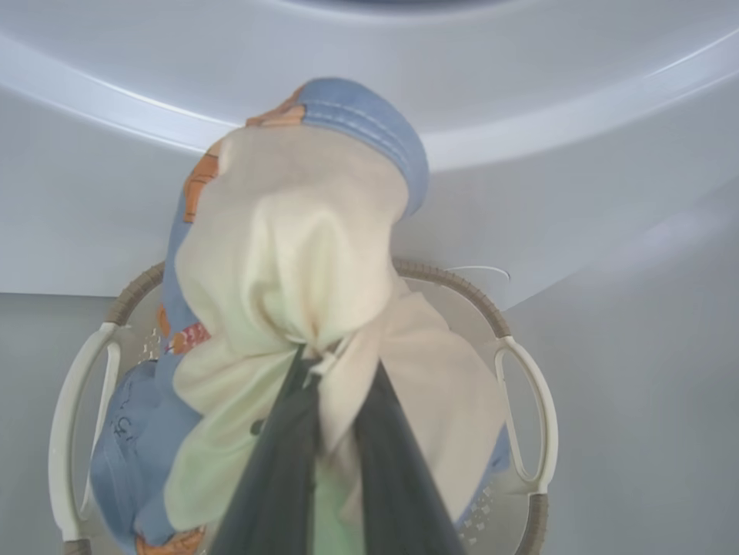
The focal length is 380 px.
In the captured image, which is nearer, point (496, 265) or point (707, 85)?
point (707, 85)

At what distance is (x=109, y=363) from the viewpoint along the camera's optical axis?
215 mm

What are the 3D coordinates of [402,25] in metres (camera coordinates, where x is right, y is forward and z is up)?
(0.013, 0.150, 0.100)

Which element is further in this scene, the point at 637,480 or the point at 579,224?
the point at 637,480

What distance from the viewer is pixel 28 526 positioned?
0.261m

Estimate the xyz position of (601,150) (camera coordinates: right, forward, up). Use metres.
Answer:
(0.122, 0.205, 0.067)

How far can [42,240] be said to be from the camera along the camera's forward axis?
0.759ft

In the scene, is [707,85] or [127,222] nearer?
[707,85]

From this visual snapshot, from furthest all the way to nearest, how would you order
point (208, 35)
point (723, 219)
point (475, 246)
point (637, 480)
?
1. point (723, 219)
2. point (637, 480)
3. point (475, 246)
4. point (208, 35)

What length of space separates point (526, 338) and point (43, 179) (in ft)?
1.571

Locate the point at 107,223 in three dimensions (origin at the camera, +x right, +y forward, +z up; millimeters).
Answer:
(-159, 221, 33)

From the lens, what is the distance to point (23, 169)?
0.564ft

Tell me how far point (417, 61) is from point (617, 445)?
1.597 ft

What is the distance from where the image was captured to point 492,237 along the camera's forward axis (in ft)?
0.938

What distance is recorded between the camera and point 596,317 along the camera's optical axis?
0.528 m

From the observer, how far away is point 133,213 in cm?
21.5

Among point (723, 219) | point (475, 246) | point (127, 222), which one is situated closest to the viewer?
point (127, 222)

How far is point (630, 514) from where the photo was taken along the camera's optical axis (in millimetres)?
424

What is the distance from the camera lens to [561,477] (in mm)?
416

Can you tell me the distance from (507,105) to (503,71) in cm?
2.0

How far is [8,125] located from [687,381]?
0.730 metres

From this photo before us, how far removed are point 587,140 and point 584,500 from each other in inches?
15.39

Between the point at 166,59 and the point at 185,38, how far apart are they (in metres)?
0.013
